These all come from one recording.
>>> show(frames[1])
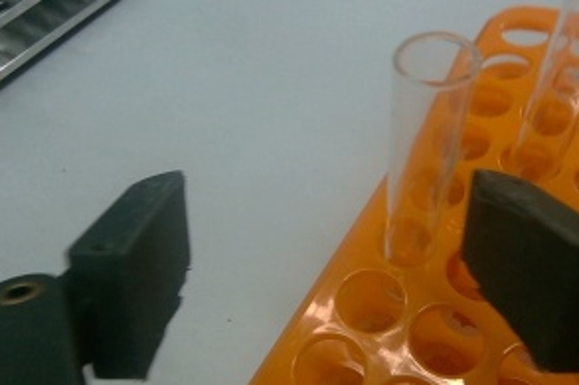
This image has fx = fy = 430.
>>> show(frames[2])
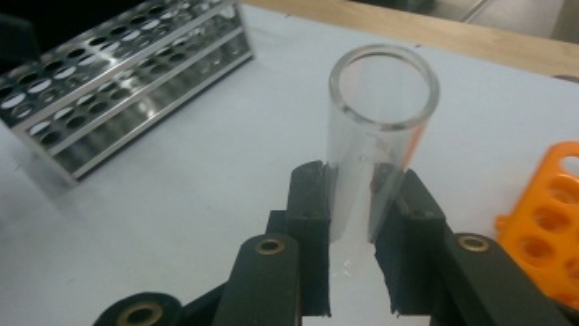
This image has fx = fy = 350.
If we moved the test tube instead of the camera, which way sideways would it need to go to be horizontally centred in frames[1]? left
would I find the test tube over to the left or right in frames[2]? right
